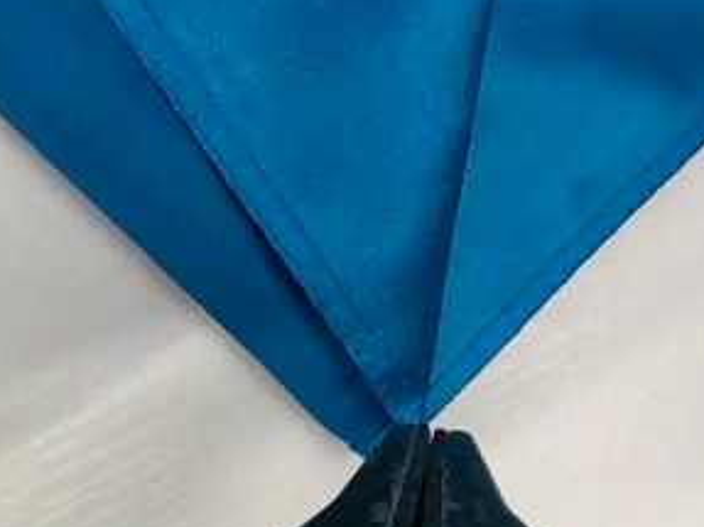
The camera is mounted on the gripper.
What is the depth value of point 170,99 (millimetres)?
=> That's 162 millimetres.
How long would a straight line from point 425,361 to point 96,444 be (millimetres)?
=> Best guess: 66 millimetres.
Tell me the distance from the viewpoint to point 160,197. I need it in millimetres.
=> About 168 millimetres from the camera.
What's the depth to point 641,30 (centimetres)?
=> It's roughly 19 centimetres from the lens.
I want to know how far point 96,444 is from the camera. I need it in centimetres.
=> Looks like 18 centimetres.
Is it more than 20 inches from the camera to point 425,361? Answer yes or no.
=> no
